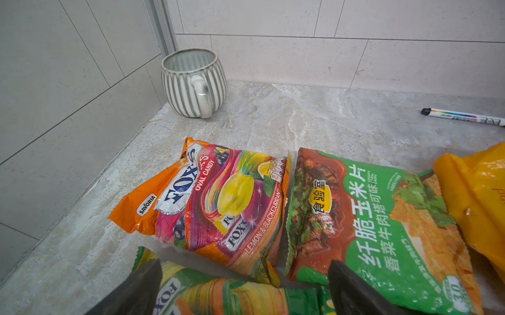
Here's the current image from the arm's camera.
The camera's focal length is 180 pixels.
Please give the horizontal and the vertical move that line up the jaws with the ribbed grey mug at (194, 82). Left: 6.7 cm, up: 7.7 cm
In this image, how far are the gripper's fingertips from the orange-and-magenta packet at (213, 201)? 7.4 cm
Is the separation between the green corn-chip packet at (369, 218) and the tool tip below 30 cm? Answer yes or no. Yes
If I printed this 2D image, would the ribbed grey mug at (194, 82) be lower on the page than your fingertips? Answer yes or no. No
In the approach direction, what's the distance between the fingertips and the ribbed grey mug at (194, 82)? 21.0 cm
